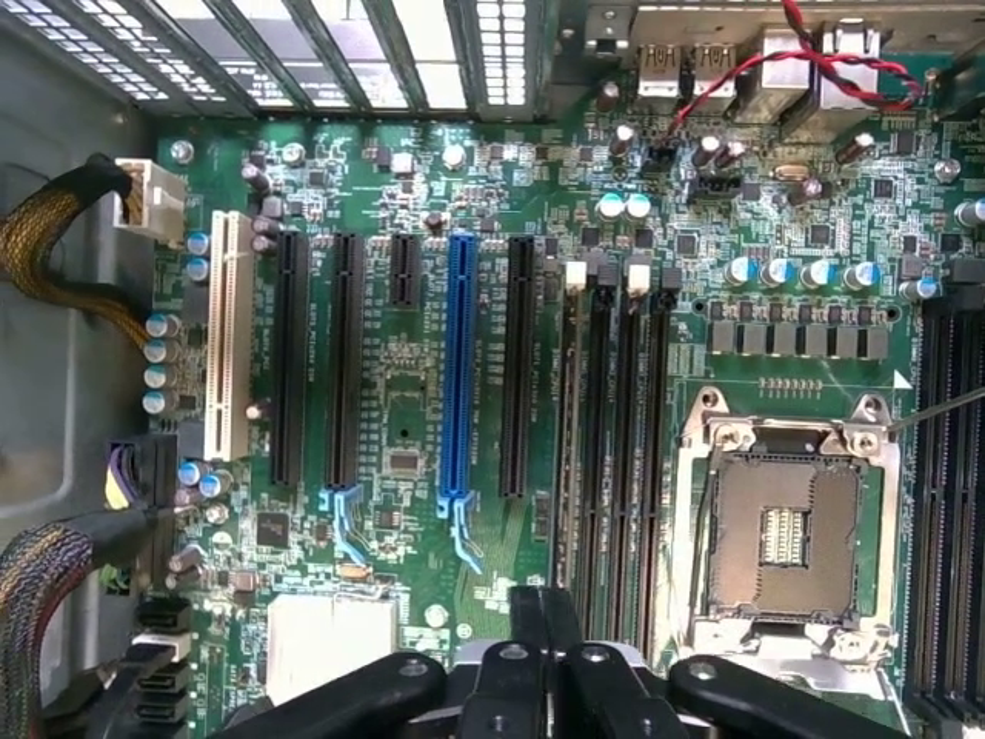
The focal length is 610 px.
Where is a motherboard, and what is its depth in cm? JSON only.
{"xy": [593, 354], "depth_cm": 21.4}
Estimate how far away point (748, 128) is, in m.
0.212
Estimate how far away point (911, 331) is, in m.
0.210
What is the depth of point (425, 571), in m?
0.220
